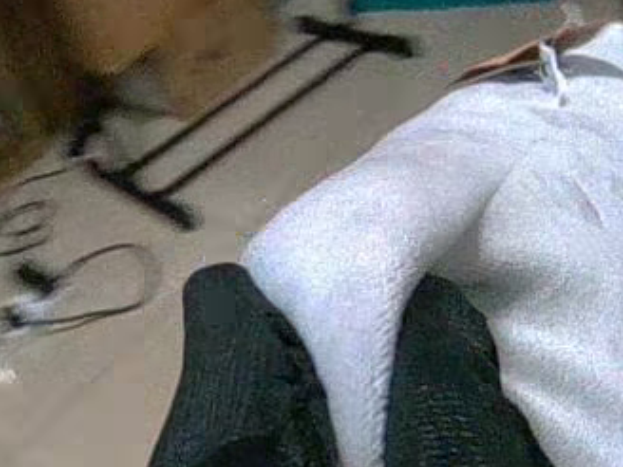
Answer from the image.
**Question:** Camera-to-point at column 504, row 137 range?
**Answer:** 14.7cm

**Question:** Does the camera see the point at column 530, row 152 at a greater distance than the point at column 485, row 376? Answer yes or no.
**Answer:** yes

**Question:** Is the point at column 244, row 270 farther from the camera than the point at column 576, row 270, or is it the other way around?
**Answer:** the point at column 576, row 270

